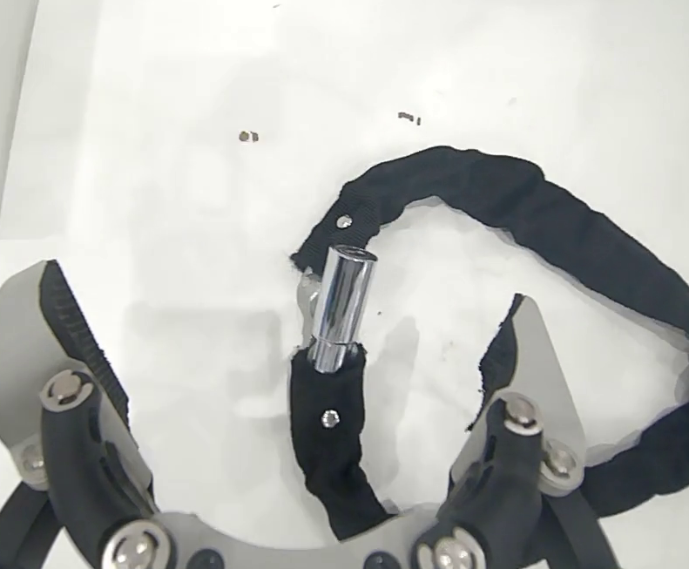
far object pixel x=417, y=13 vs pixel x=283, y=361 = Pixel x=417, y=13.
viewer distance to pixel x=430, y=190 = 7.4 in.
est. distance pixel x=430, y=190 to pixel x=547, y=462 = 5.1 in.
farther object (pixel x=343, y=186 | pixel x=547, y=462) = Pixel x=343, y=186.
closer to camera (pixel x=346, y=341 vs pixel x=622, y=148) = Pixel x=346, y=341.
